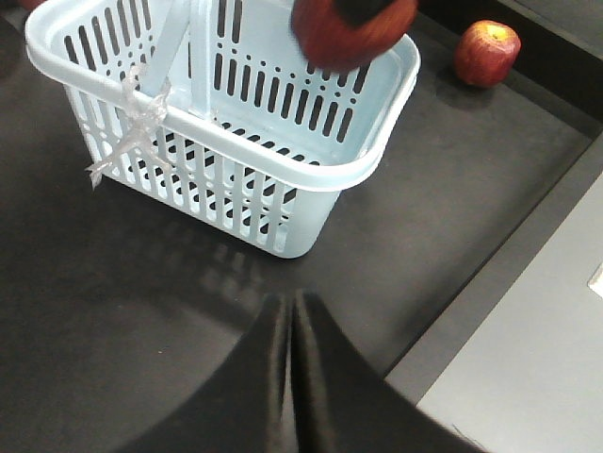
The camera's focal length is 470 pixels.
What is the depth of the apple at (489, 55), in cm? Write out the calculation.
Real size ≈ 7.0 cm
Edges: (460, 41), (510, 66)
Size in pixels = √((510 − 460)² + (66 − 41)²) = 56 px
Distance from the camera = focal length × real size ÷ size in pixels = 470 × 7.0 ÷ 56 = 58.8 cm
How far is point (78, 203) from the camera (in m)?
0.432
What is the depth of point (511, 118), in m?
0.592
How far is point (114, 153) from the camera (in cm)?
29.5
